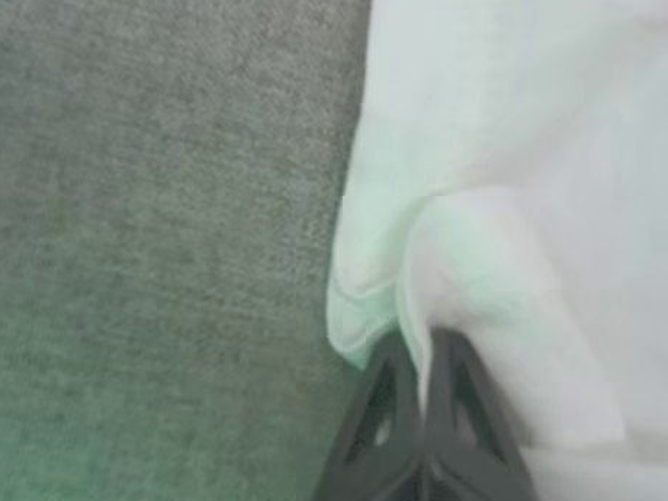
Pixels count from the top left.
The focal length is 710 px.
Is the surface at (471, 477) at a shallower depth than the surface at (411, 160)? Yes
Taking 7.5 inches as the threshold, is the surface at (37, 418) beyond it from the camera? No
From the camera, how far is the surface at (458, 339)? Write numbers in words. Four inches
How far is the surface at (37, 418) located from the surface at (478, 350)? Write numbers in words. Two inches
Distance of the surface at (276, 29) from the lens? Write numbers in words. Four inches
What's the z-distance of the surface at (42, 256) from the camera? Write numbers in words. Four inches
